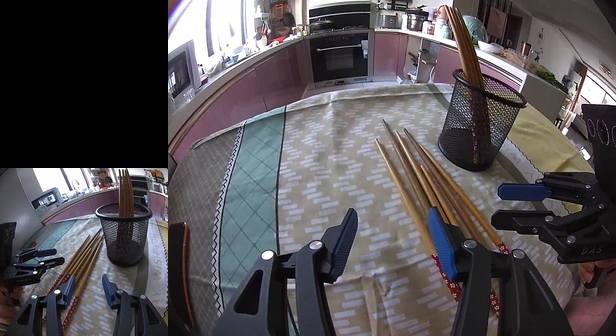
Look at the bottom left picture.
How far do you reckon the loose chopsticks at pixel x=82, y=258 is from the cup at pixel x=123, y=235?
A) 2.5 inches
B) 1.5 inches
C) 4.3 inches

C) 4.3 inches

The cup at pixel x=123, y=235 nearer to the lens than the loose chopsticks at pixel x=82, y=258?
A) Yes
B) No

A) Yes

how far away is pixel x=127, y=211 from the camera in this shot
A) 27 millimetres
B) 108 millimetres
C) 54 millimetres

B) 108 millimetres

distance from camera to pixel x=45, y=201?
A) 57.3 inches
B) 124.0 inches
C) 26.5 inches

C) 26.5 inches

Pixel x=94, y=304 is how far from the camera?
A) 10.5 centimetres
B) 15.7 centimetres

A) 10.5 centimetres

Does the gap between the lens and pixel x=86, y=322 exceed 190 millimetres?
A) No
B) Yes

A) No

